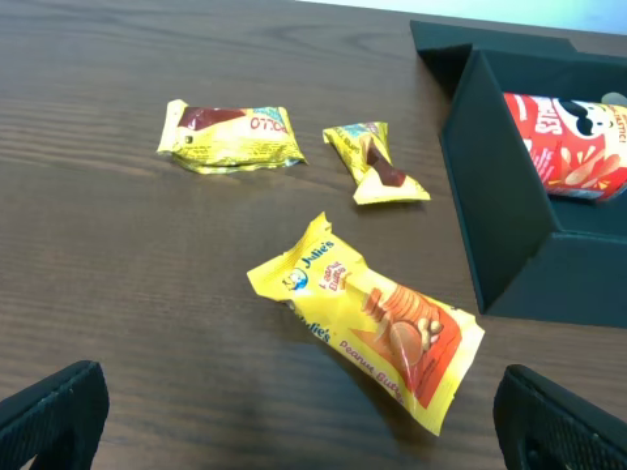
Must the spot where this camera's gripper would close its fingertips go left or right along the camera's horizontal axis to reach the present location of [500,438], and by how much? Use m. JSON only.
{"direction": "right", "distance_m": 0.046}

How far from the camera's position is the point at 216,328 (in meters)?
0.234

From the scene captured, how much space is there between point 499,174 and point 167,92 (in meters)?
0.288

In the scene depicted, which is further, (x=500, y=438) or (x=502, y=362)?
(x=502, y=362)

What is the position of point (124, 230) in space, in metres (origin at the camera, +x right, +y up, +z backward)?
(-0.123, 0.003, -0.272)

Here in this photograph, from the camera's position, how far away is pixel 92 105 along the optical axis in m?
0.355

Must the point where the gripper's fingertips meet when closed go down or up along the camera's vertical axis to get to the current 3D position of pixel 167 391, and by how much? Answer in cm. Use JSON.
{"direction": "down", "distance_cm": 4.4}

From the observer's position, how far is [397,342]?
20.7 cm

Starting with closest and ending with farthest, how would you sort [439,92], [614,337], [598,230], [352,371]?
1. [352,371]
2. [614,337]
3. [598,230]
4. [439,92]

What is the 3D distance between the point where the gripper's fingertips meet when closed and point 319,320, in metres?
0.135

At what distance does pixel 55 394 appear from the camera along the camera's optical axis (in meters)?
0.075

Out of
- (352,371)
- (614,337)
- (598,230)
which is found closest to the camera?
(352,371)

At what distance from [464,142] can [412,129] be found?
6.5 cm

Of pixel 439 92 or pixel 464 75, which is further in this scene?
pixel 439 92

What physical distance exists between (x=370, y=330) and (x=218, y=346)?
8.1 centimetres

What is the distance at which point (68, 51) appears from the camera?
1.339 feet

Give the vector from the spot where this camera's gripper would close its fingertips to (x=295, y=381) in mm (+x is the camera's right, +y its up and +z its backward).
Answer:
(-5, -42, -124)

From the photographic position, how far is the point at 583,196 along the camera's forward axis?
0.308 m

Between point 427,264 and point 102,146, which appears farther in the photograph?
point 102,146

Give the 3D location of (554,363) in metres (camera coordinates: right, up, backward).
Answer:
(0.135, -0.072, -0.242)

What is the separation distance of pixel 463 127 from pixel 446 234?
0.296 ft

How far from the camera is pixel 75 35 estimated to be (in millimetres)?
430

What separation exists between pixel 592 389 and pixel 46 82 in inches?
18.51

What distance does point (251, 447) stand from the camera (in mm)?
197

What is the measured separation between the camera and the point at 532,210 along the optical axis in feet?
0.719

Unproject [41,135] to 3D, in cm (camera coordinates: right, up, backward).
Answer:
(-21.5, 7.9, -32.4)

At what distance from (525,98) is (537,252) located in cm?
13.3
